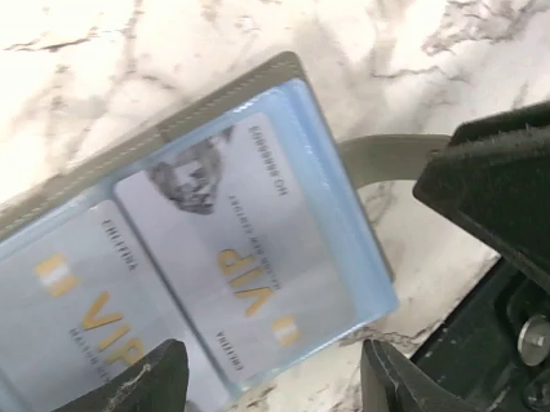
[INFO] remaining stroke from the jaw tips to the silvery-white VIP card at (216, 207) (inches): 2.3
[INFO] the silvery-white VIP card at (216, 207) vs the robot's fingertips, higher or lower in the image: higher
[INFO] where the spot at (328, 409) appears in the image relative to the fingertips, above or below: below
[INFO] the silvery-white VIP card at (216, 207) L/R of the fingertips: left
